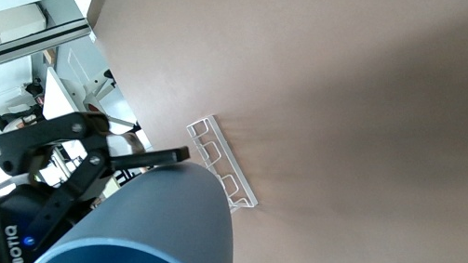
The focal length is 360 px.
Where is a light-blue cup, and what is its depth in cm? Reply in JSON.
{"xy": [137, 259], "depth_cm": 19.2}
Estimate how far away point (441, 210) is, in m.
0.450
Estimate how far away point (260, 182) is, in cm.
77.7
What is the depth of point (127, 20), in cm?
89.0
